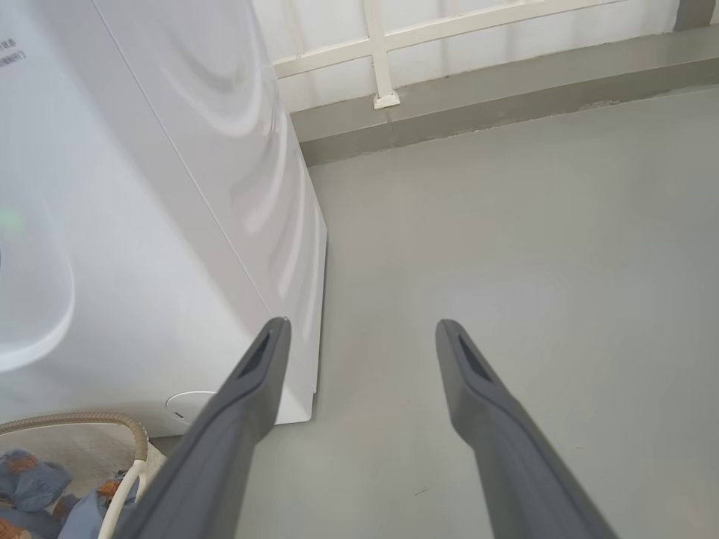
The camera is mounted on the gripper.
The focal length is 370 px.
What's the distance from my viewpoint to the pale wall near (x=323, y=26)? ~92.7 cm
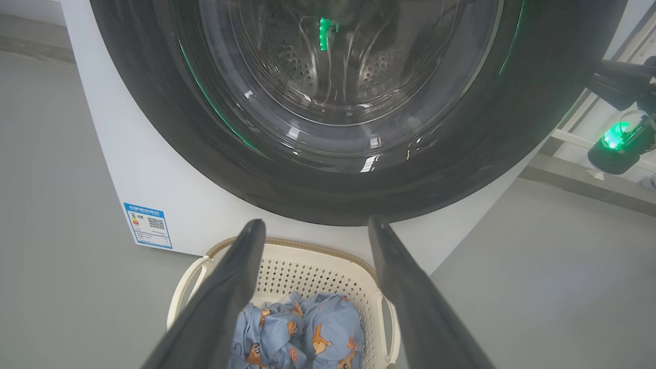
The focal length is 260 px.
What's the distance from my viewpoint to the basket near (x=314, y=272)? ~47.3 cm
